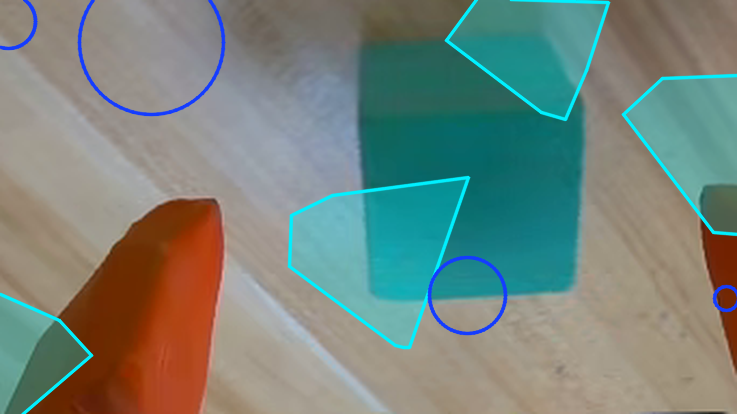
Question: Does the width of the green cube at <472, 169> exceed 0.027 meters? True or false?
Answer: True.

